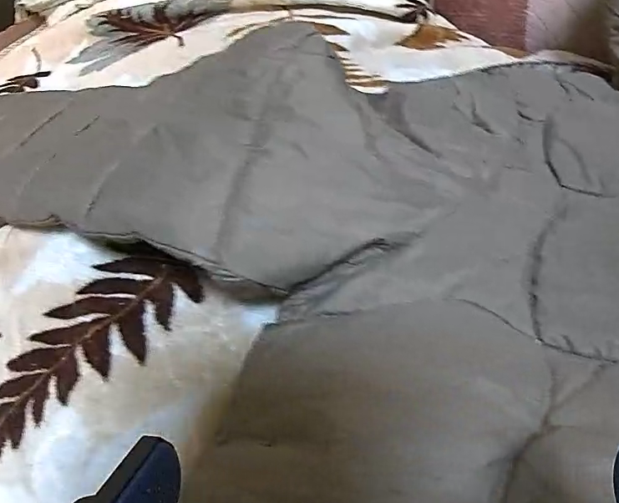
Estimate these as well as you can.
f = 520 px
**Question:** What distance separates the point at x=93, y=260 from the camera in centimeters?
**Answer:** 24.0 centimeters

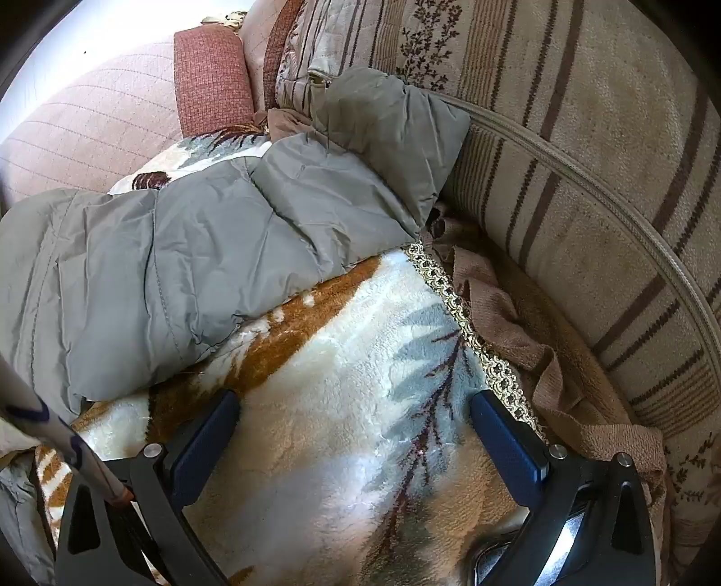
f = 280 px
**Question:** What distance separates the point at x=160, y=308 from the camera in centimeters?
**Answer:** 10.4 centimeters

